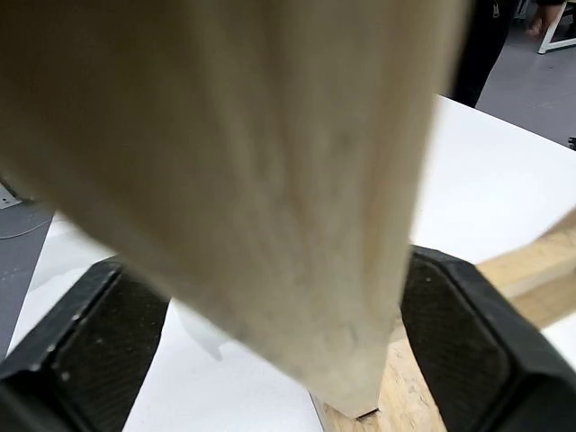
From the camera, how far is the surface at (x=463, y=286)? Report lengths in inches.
2.4
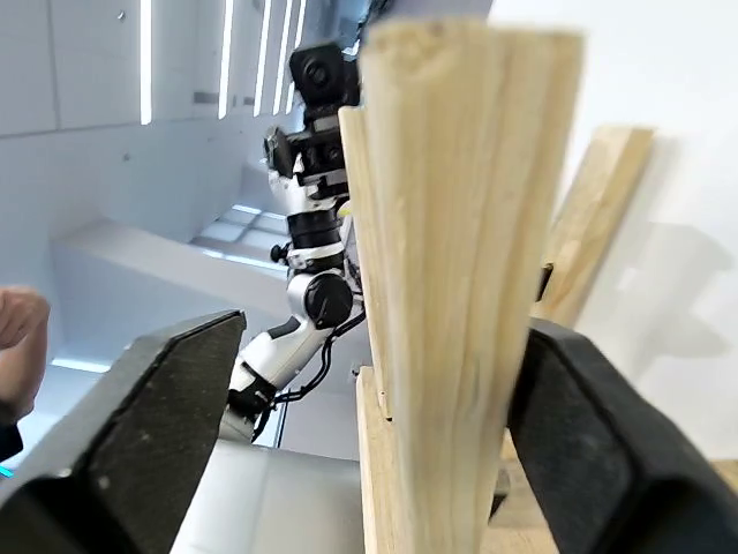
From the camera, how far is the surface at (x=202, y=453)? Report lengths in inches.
3.0
